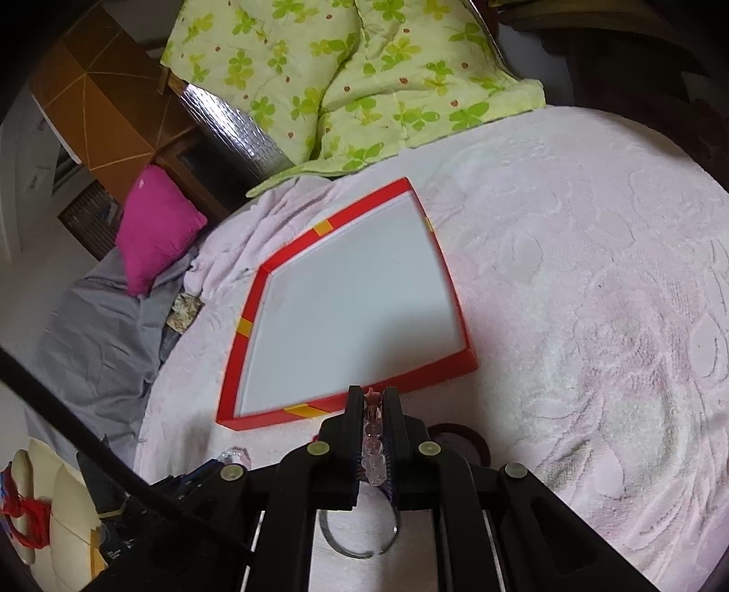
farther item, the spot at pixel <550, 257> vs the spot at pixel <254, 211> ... spot at pixel <254, 211>
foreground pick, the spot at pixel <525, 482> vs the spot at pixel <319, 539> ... spot at pixel <525, 482>
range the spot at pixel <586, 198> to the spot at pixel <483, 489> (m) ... 0.288
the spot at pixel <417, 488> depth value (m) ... 0.069
